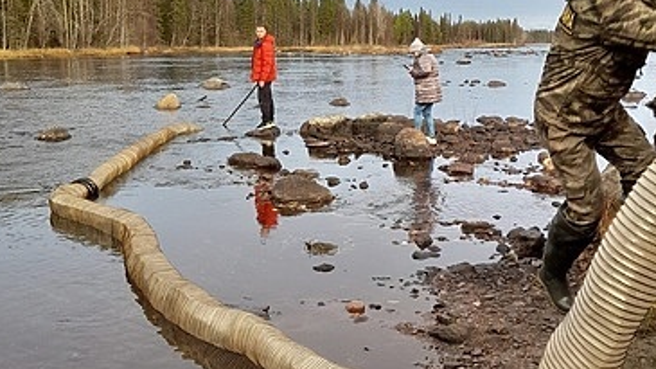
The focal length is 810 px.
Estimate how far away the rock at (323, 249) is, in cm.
915.6
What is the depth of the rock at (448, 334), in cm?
634.8
